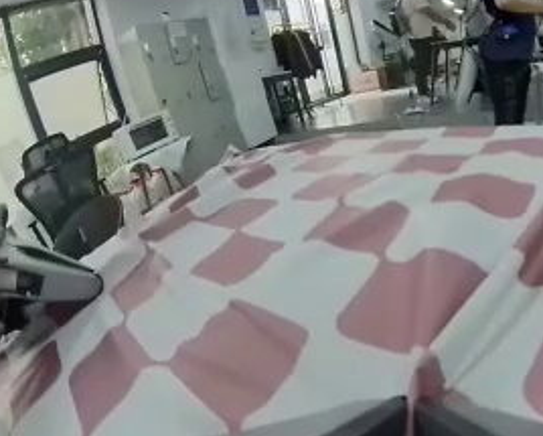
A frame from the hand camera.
Q: Camera-to-surface at 175,67 range? Use m. Just the number.
A: 3.12
Q: Which one is farther, camera-wise: the surface at 541,108 or the surface at 242,120?
A: surface at 242,120
Q: Measure how much further back the surface at 262,100 is relative to the surface at 201,82. Use m. Just the number.
A: 0.62
